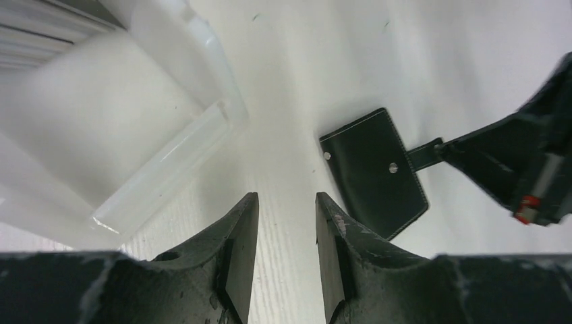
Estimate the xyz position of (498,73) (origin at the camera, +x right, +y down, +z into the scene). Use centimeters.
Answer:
(25.2, -10.8, 34.9)

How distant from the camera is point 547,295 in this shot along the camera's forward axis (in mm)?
30

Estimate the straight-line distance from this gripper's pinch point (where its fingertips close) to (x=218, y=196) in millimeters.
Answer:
81

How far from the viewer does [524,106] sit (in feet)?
0.582

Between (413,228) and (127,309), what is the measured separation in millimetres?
278

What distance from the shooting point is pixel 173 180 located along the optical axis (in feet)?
0.578

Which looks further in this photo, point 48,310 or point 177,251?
point 177,251

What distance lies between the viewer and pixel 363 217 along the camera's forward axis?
0.245m

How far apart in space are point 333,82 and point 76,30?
18.9cm

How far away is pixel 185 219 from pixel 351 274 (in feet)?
0.532

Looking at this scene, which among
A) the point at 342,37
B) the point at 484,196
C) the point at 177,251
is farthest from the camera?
the point at 484,196

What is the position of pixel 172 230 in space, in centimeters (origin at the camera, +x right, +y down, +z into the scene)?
(-8.1, 4.6, 19.9)

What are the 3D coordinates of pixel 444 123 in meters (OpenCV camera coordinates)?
(0.163, -0.042, 0.306)

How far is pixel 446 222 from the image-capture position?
0.952 ft

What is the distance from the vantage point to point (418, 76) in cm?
30.0

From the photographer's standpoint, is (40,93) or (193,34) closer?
(193,34)

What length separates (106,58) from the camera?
196mm

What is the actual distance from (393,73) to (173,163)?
22.5 cm

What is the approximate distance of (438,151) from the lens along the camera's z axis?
25.7 centimetres

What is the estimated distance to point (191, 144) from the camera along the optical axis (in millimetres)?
176

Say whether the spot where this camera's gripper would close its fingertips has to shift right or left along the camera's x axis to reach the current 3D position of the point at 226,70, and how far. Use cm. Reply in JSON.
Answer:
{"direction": "left", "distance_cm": 3.3}

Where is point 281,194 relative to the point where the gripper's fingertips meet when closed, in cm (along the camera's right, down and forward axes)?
(-0.5, 0.6, 8.1)

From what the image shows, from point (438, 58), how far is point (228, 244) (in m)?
0.322

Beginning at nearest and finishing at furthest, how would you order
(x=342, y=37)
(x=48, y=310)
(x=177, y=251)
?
(x=48, y=310), (x=177, y=251), (x=342, y=37)

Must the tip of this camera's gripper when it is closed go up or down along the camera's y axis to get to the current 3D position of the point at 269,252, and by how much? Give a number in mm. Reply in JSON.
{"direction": "down", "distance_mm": 49}

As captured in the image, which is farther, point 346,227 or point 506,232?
point 506,232

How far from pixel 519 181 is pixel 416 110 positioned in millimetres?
123
